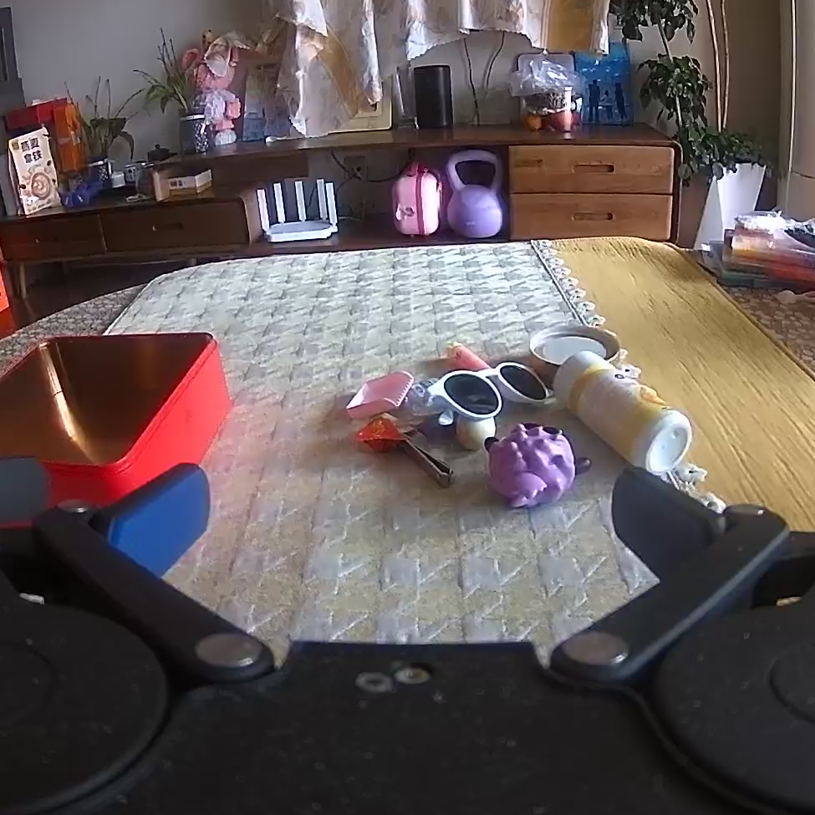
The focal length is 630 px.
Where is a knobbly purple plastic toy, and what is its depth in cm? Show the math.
Location: (532, 466)
Opposite edges: (499, 493), (560, 431)
Apparent size = sqrt((560 - 499)**2 + (493 - 431)**2) = 87 px
Physical size ~ 5.0 cm
Depth = focal length * physical size / apparent size = 630 * 5.0 / 87 = 36.2 cm
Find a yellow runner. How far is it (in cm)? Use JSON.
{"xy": [777, 440], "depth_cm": 39.0}
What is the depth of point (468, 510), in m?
0.36
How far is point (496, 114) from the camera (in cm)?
202.0
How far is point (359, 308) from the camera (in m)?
0.65
